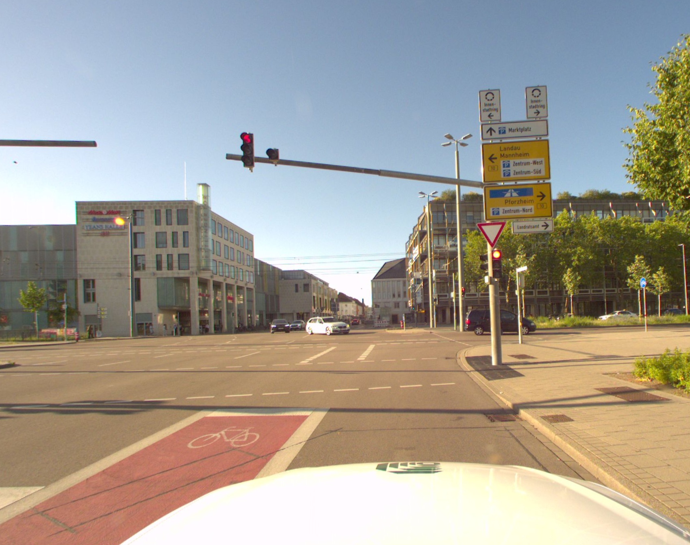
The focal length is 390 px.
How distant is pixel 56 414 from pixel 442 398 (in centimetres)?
633

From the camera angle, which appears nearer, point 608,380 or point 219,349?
point 608,380

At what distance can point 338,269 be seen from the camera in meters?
34.6

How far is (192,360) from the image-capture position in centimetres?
1580

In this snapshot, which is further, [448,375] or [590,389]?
[448,375]

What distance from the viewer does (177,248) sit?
66.9 m

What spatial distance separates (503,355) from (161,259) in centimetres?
6368

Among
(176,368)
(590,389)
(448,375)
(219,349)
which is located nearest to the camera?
(590,389)

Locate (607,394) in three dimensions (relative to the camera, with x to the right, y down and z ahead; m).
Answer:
(4.41, 2.00, 5.85)

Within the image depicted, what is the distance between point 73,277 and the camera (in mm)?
67630

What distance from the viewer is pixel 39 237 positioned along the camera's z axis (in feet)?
225

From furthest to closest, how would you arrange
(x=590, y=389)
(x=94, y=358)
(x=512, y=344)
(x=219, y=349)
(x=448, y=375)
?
(x=219, y=349) → (x=94, y=358) → (x=512, y=344) → (x=448, y=375) → (x=590, y=389)

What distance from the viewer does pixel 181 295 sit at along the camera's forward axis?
68.2 m

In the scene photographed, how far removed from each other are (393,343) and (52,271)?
6687cm

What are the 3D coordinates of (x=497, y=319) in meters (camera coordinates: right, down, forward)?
(9.86, 2.94, 23.83)

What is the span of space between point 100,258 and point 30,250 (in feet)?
33.7

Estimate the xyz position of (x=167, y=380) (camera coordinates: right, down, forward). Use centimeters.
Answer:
(-433, 269, 1033)

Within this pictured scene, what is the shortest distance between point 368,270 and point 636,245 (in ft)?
136

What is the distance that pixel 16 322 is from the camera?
221 feet

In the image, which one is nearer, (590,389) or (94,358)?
(590,389)

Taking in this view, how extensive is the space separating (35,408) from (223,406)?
10.8 ft

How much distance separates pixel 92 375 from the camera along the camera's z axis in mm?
11841

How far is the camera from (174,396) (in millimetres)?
8071
